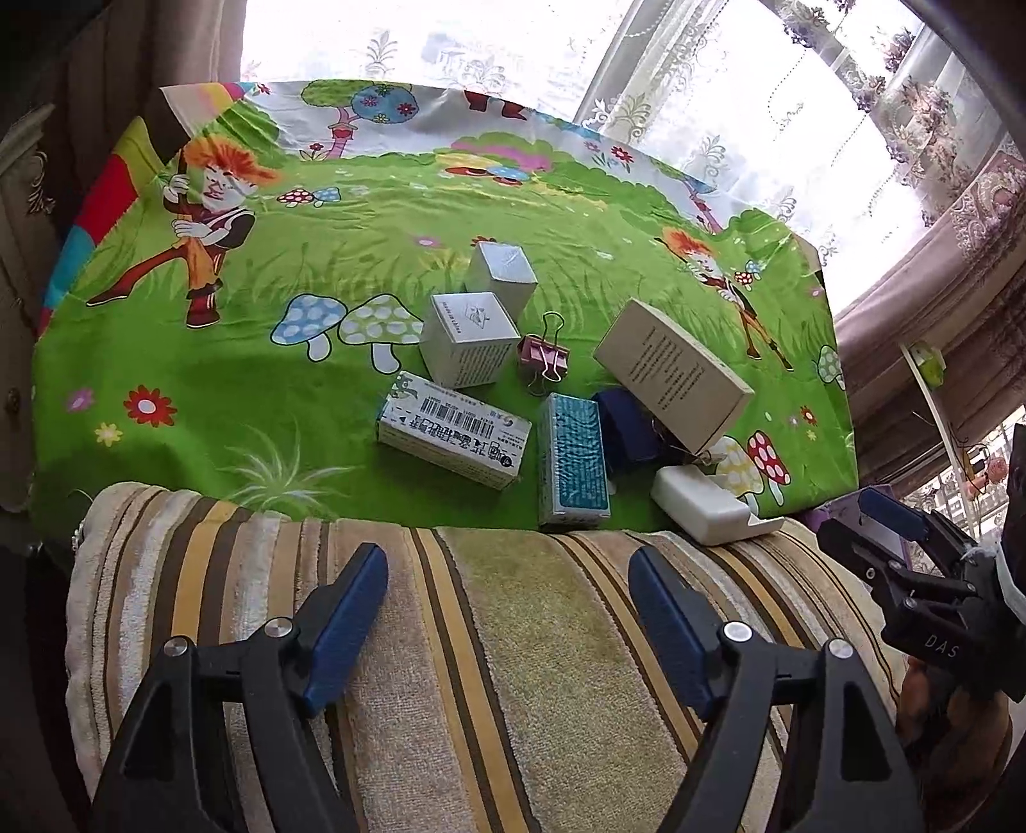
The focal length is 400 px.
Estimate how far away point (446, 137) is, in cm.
42.9
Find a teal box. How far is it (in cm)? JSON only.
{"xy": [571, 462], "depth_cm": 20.0}
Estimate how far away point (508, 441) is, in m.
0.196
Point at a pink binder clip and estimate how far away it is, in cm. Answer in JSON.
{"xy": [544, 357], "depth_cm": 23.7}
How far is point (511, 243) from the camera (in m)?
0.328
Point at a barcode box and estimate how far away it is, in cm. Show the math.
Pixel: (453, 439)
Opposite edges: (384, 403), (522, 459)
Apparent size = √((522 − 384)² + (459 − 403)²) = 149 px
Real size ≈ 7.2 cm
Distance from the camera = focal length × real size / apparent size = 400 × 7.2 / 149 = 19.3 cm
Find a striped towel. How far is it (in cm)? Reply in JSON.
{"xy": [513, 641], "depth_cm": 11.8}
